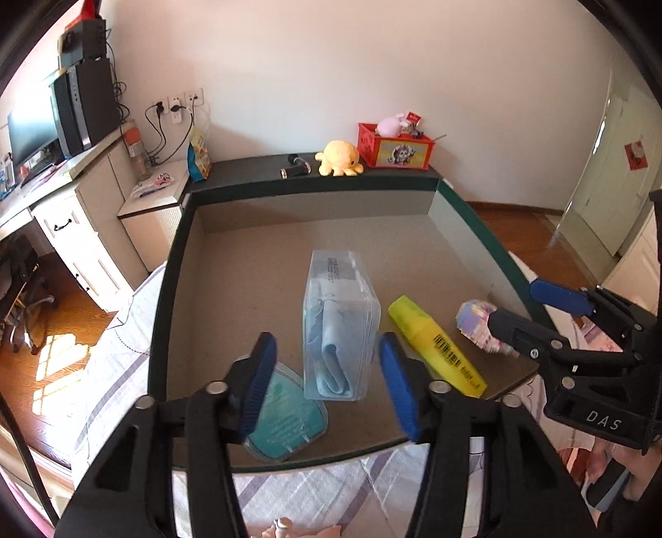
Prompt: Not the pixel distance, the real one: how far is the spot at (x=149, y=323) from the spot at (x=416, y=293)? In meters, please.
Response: roughly 0.245 meters

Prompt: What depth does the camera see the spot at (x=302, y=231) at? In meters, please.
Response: roughly 0.269 meters

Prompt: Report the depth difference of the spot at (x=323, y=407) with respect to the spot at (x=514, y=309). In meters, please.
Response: roughly -0.038 meters

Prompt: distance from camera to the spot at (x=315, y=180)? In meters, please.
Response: roughly 0.246 meters

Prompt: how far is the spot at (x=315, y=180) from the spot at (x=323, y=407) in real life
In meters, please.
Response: roughly 0.204 meters

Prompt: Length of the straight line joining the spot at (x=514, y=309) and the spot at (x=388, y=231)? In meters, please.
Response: roughly 0.160 meters

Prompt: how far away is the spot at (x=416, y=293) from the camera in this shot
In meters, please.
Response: roughly 0.224 meters

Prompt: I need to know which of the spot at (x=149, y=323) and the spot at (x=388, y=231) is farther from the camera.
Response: the spot at (x=388, y=231)

